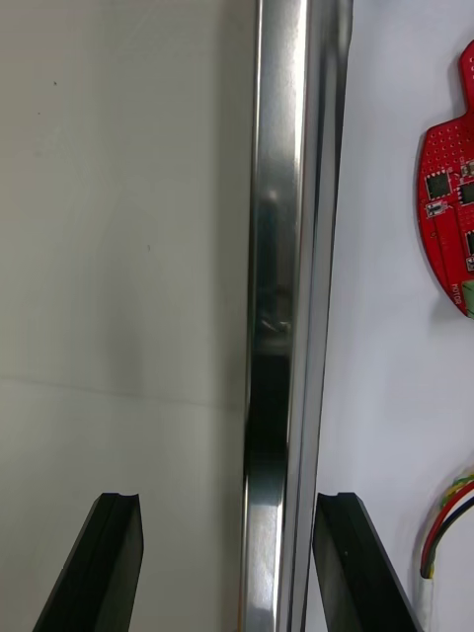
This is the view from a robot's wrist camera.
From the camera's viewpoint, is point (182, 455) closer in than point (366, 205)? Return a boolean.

false

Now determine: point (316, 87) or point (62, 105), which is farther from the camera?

point (62, 105)

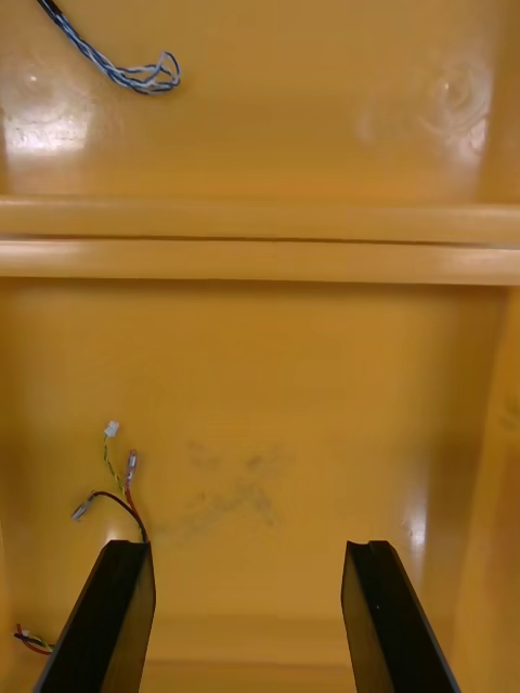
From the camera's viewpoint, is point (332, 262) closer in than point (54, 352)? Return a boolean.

true

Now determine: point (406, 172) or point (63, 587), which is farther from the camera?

point (63, 587)

